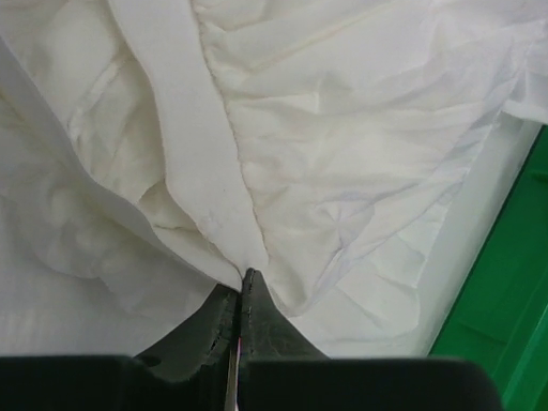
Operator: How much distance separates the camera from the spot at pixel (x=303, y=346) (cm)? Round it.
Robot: Its depth is about 8 cm.
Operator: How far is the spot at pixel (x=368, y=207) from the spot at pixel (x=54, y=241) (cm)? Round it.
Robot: Around 13 cm.
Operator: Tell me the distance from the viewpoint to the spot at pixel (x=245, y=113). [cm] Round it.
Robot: I'd say 17 cm.
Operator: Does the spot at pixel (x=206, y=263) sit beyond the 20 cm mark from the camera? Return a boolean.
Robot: false
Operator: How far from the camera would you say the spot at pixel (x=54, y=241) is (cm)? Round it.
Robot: It's roughly 15 cm from the lens.
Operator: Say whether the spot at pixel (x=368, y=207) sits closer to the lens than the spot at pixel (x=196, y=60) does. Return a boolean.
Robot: false
